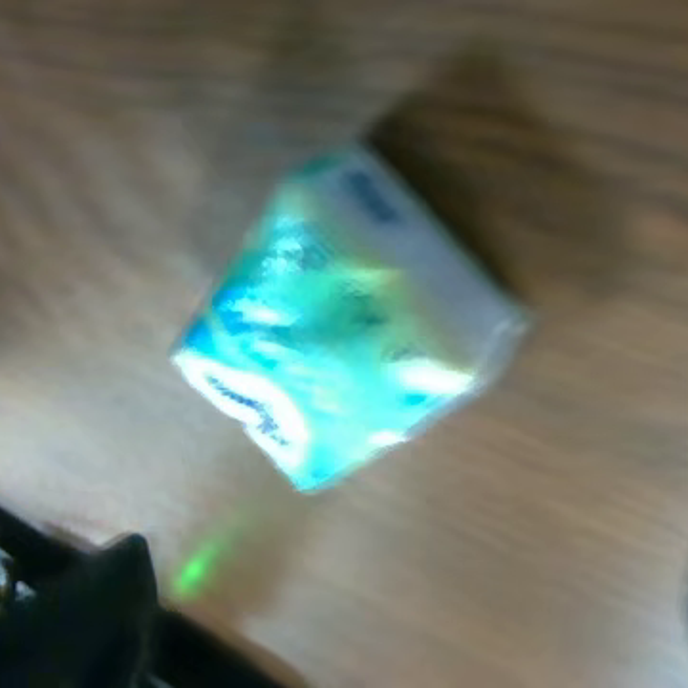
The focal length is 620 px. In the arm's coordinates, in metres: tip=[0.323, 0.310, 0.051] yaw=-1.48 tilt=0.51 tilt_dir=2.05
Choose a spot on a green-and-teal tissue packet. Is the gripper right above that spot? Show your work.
Green-and-teal tissue packet: at (356, 327)
Going straight down, the gripper lands at: (542, 363)
Gap right in the picture ≈ -0.027 m
Gap up in the picture ≈ 0.021 m
Picture right, in the arm's axes = (cos(yaw), sin(yaw)) = (cos(-1.48), sin(-1.48)) = (0.091, -0.996)
Picture up, in the arm's axes = (-sin(yaw), cos(yaw)) = (0.996, 0.091)
Move = gap right × picture right + gap up × picture up = -0.027 × (0.091, -0.996) + 0.021 × (0.996, 0.091) = (0.018, 0.029) m
New position = tip + move = (0.323, 0.310) + (0.018, 0.029) = (0.341, 0.339) m
Length of the move = √(0.018² + 0.029²) = 0.034 m
Lined up (within 0.02 m)? 0.034 ≥ 0.02, so no
